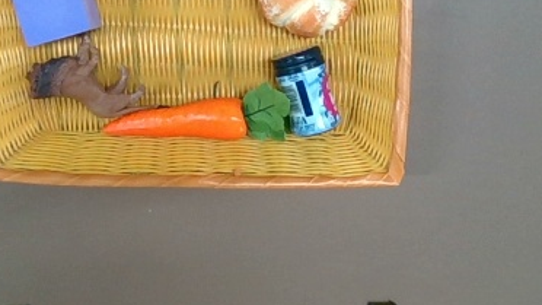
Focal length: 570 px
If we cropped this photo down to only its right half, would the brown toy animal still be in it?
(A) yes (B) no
B
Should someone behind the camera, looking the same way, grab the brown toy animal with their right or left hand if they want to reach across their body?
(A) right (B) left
A
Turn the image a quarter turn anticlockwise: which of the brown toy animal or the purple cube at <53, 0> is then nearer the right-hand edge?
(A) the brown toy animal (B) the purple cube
A
